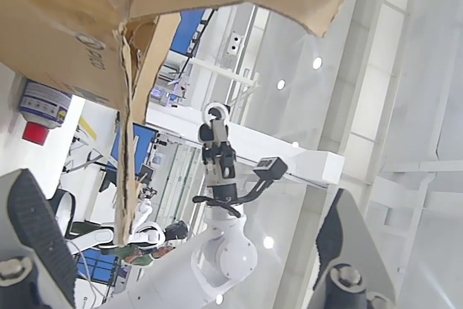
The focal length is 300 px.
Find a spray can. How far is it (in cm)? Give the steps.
Position in the image: (44, 107)
Endpoints: (18, 107), (63, 122)
Size in the image = sqrt((63 - 18)^2 + (122 - 107)^2) = 47 px
Actual size ≈ 6.6 cm
Distance = focal length * actual size / size in the image = 300 * 6.6 / 47 = 42.1 cm
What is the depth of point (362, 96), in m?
5.260
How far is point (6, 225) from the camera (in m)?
0.086
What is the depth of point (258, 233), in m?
6.512
